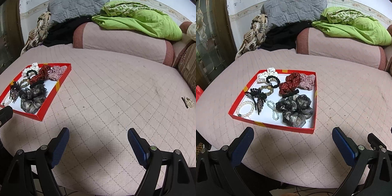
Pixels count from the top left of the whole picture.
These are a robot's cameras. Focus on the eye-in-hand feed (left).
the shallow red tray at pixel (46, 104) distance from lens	22.4 cm
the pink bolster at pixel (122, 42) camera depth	54.0 cm
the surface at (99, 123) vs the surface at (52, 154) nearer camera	the surface at (52, 154)
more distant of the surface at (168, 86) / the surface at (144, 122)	the surface at (168, 86)
